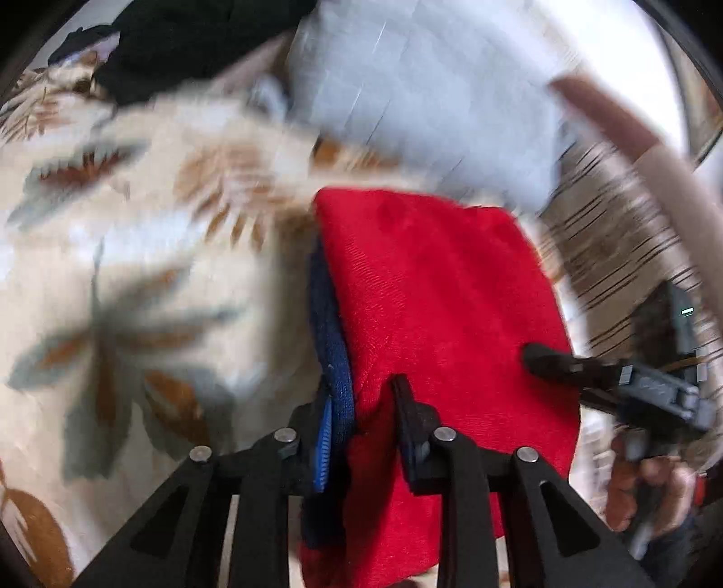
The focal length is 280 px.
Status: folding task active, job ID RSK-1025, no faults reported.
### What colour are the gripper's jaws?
The gripper's jaws are black.

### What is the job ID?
The job ID is RSK-1025.

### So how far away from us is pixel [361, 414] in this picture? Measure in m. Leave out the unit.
0.100

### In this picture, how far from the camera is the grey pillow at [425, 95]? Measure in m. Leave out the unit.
0.263

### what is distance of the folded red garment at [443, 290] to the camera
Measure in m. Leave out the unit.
0.153

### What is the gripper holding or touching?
a folded red cloth item

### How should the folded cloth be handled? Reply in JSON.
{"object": "folded cloth", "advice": "Grip it gently through all layers and move it slowly so it stays folded."}

